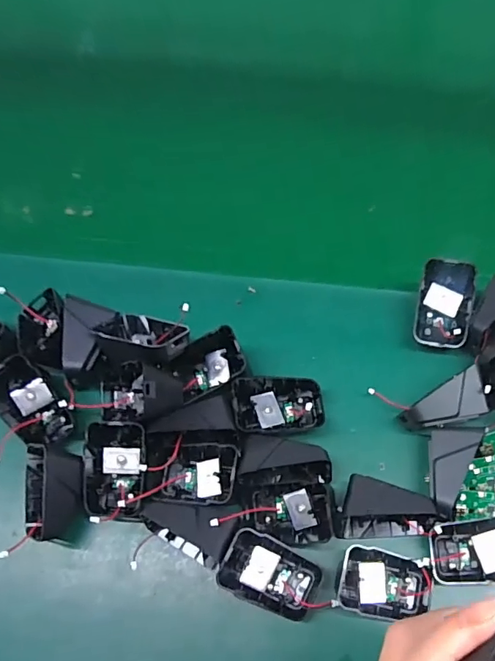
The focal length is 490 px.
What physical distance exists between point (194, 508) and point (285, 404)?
0.110 m

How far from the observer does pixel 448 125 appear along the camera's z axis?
2.160 feet

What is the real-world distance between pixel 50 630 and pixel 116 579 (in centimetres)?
5.7

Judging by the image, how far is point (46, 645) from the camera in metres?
0.334

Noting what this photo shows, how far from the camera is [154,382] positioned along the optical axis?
0.380 meters

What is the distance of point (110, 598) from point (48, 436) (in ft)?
0.466

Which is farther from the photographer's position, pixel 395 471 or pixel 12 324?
pixel 12 324

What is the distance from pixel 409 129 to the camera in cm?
65.3

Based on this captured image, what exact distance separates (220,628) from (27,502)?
179mm

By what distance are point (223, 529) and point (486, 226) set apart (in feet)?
1.861

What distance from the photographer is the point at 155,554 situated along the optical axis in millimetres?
357

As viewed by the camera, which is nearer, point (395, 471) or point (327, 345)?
point (395, 471)

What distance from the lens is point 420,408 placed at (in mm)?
353

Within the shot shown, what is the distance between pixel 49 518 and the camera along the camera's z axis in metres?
0.354

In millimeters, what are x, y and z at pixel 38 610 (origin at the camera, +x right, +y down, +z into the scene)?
(-155, 209, 350)

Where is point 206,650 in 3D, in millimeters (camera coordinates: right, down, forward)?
(-31, 227, 313)

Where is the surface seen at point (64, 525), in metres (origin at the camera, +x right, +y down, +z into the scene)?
(-0.134, 0.149, 0.365)

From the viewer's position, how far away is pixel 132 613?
13.12 inches

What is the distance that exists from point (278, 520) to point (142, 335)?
19.1cm

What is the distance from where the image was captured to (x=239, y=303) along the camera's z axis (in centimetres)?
46.8
